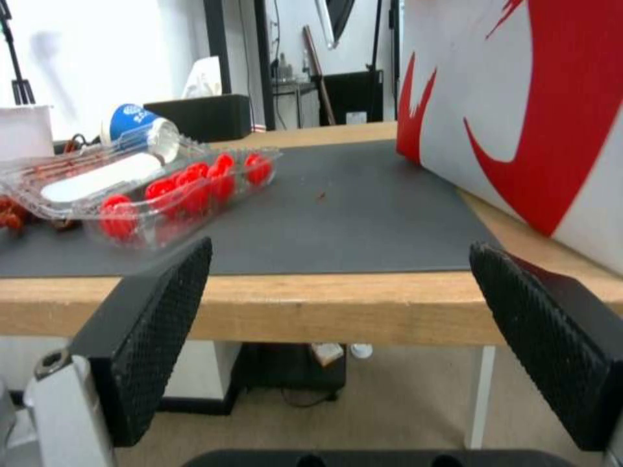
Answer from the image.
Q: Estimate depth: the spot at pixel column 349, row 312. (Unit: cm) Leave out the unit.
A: 16.9
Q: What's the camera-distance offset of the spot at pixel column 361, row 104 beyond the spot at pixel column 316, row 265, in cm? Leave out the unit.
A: 236.6
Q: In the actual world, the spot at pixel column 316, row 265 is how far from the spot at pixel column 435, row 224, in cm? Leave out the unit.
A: 9.8
